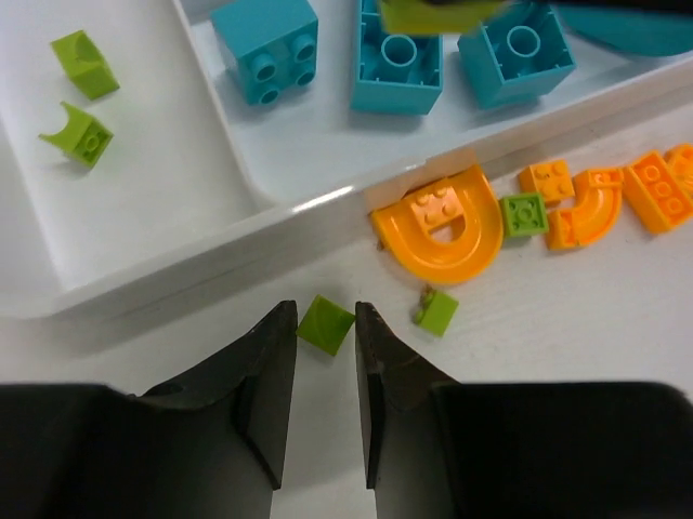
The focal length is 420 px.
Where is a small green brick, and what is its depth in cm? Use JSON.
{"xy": [326, 324], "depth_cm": 15.0}
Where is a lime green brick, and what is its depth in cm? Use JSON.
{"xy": [82, 62], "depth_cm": 15.2}
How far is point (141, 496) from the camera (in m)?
0.043
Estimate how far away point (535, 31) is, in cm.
16.6
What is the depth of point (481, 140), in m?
0.137
